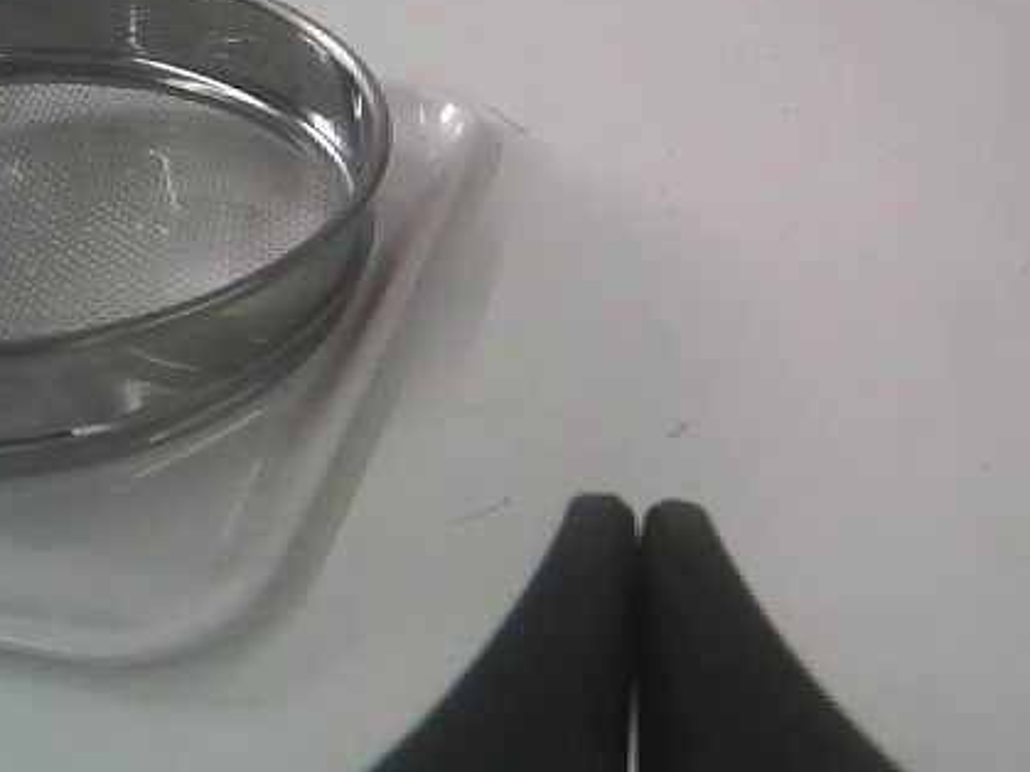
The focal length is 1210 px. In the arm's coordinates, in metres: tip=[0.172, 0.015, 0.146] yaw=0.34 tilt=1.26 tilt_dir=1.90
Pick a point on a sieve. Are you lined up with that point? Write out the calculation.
Sieve: at (119, 158)
Where the gripper would land if lowered vertically: below the picture
Error right in the picture ≈ -0.165 m
Error up in the picture ≈ 0.268 m
Picture right, in the arm's axes = (cos(yaw), sin(yaw)) = (cos(0.34), sin(0.34)) = (0.943, 0.333)
Picture up, in the arm's axes = (-sin(yaw), cos(yaw)) = (-0.333, 0.943)
Move = error right × picture right + error up × picture up = -0.165 × (0.943, 0.333) + 0.268 × (-0.333, 0.943) = (-0.245, 0.198) m
New position = tip + move = (0.172, 0.015) + (-0.245, 0.198) = (-0.073, 0.213) m
Distance to move = √((-0.245)² + 0.198²) = 0.315 m
Lined up (within 0.02 m)? 0.315 ≥ 0.02, so no
